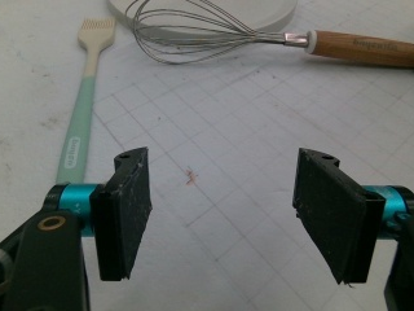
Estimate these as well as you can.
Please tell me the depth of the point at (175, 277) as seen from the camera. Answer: Depth: 5.4 inches.
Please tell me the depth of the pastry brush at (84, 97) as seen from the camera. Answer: Depth: 8.0 inches.
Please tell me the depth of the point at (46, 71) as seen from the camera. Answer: Depth: 8.8 inches.
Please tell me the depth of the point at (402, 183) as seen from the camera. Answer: Depth: 7.1 inches.
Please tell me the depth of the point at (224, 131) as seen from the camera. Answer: Depth: 7.7 inches.
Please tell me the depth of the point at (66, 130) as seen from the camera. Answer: Depth: 7.4 inches.
